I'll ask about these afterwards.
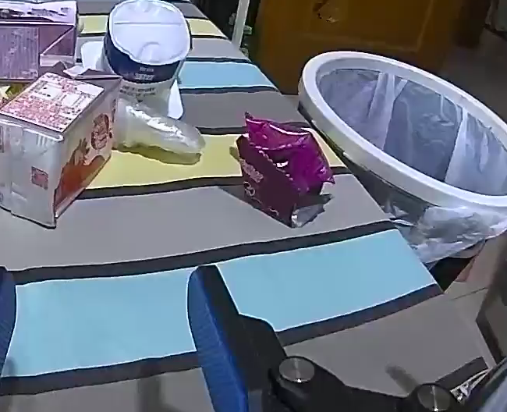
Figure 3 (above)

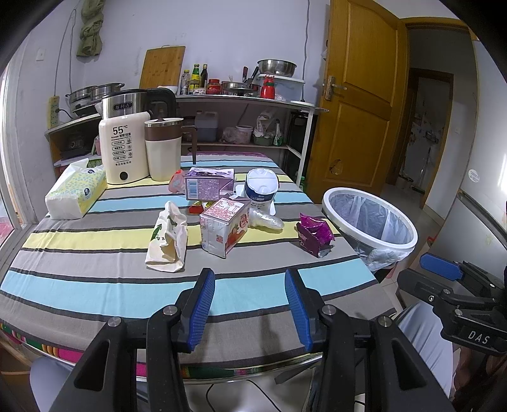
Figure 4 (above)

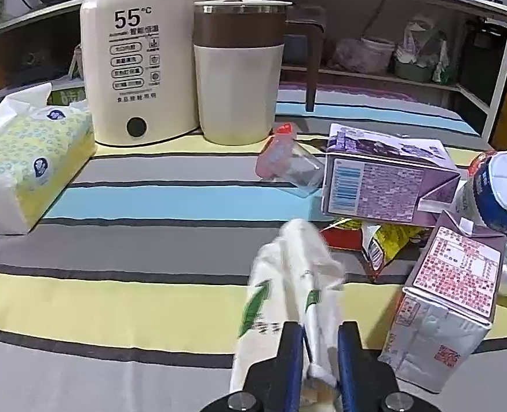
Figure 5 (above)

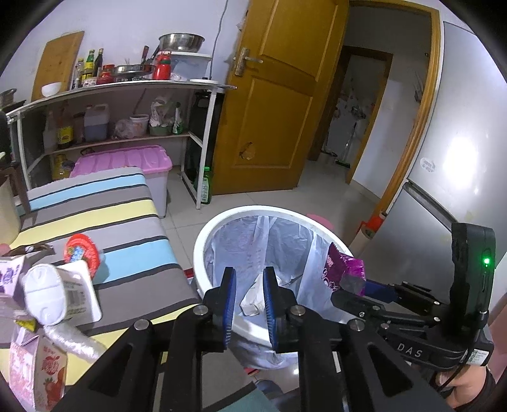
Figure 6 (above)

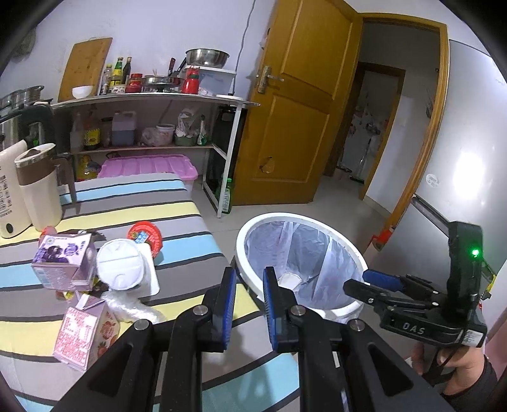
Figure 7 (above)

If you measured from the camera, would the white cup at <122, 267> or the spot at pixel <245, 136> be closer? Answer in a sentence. Comparing the white cup at <122, 267> and the spot at pixel <245, 136>, the smaller distance from the camera belongs to the white cup at <122, 267>.
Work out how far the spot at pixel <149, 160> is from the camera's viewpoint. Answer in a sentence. The estimated depth of the spot at pixel <149, 160> from the camera is 0.983 m.
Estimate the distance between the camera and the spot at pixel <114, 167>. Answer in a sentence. Seen from the camera, the spot at pixel <114, 167> lies at a depth of 0.832 m.
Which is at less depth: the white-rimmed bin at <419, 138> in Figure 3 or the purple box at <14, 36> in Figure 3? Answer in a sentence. Between the white-rimmed bin at <419, 138> in Figure 3 and the purple box at <14, 36> in Figure 3, the one that comes first in depth is the purple box.
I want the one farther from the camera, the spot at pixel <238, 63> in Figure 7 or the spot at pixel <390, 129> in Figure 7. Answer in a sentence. As for the spot at pixel <238, 63> in Figure 7 and the spot at pixel <390, 129> in Figure 7, the farther away is the spot at pixel <390, 129> in Figure 7.
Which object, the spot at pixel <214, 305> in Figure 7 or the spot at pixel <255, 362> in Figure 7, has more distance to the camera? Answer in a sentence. Between the spot at pixel <255, 362> in Figure 7 and the spot at pixel <214, 305> in Figure 7, the one that lies farther from the camera is the spot at pixel <255, 362> in Figure 7.
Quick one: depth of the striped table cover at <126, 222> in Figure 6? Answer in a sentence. The striped table cover at <126, 222> in Figure 6 lies at roughly 0.244 m from the camera.
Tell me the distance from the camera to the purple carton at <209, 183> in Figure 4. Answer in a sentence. From where the picture was taken, the purple carton at <209, 183> in Figure 4 is about 0.267 m away.
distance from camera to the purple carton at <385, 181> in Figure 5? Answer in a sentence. Along the camera's viewing axis, the purple carton at <385, 181> in Figure 5 is 0.171 m out.
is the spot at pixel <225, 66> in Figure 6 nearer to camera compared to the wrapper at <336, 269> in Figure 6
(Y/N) N
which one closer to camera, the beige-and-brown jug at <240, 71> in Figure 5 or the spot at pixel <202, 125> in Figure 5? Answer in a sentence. Comparing the beige-and-brown jug at <240, 71> in Figure 5 and the spot at pixel <202, 125> in Figure 5, the smaller distance from the camera belongs to the beige-and-brown jug at <240, 71> in Figure 5.
